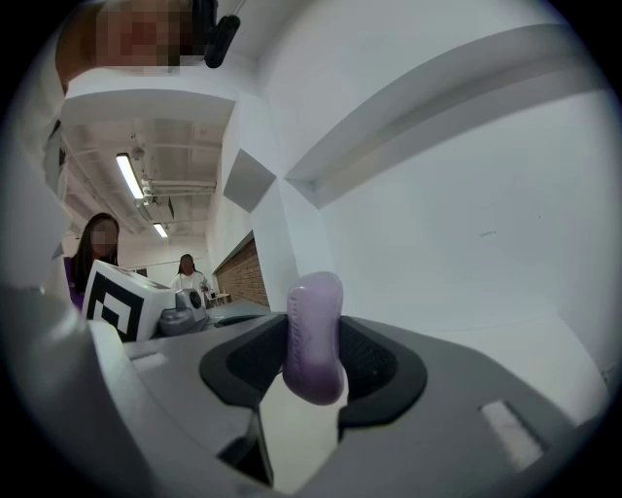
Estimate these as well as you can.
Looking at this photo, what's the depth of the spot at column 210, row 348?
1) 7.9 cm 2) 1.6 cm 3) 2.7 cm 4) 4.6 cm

4)

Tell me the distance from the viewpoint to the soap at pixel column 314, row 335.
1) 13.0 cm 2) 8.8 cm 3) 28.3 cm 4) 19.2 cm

2)

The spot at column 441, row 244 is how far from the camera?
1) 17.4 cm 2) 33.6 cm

2)

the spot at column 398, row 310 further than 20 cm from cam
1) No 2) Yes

2)

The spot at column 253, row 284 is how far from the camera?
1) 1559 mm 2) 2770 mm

1)

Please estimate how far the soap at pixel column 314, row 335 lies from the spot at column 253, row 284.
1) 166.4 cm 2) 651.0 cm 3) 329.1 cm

1)

